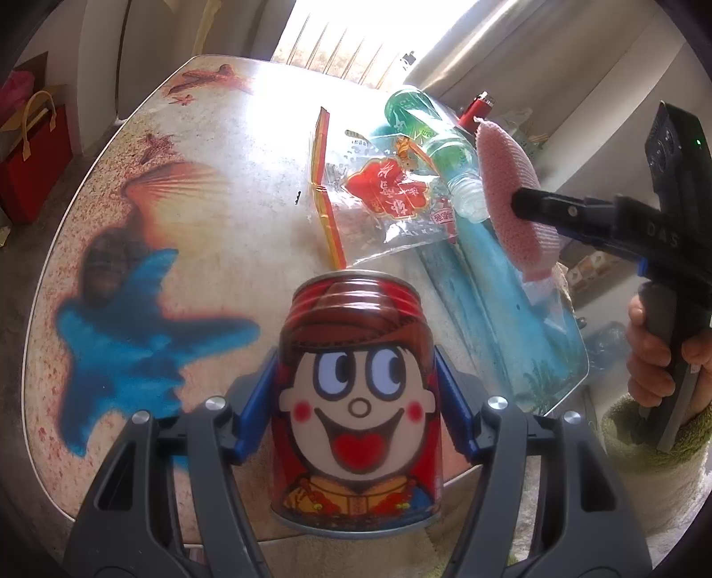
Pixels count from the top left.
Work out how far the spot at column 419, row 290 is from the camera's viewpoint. The spot at column 419, row 290 appears at a camera distance of 7.8 in.
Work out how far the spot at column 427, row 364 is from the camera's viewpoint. The spot at column 427, row 364 appears at a camera distance of 3.4 in.
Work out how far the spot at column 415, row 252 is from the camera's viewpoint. The spot at column 415, row 252 appears at a camera distance of 8.6 in.
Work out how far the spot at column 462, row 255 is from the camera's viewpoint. The spot at column 462, row 255 appears at a camera distance of 9.9 in.
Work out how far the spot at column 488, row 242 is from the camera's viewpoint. The spot at column 488, row 242 appears at a camera distance of 11.6 in.
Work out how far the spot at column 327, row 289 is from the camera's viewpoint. The spot at column 327, row 289 appears at a camera distance of 3.6 in.
